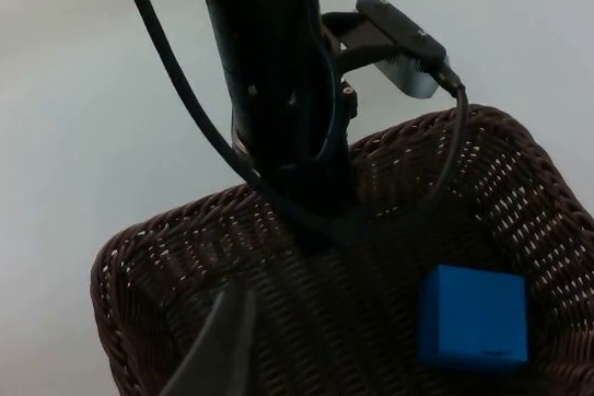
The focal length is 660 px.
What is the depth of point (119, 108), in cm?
51.3
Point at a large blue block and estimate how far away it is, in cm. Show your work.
Location: (470, 317)
Opposite edges: (418, 314), (527, 324)
Size in pixels = √((527 - 418)² + (324 - 314)²) = 109 px
Real size ≈ 6.3 cm
Distance = focal length × real size / size in pixels = 660 × 6.3 / 109 = 38.1 cm
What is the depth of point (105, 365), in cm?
42.9
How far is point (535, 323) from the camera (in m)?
0.445
